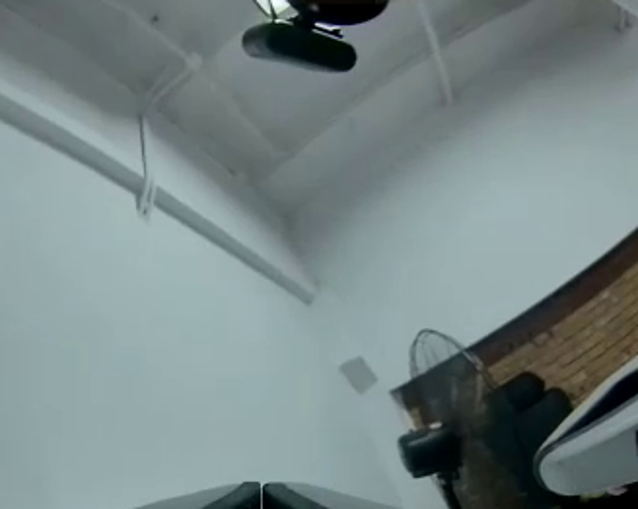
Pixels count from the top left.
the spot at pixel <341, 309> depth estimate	210 cm
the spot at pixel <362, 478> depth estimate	106 cm
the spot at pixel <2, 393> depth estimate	23 cm
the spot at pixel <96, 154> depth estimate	81 cm
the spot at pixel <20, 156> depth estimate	53 cm
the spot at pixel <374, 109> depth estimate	243 cm
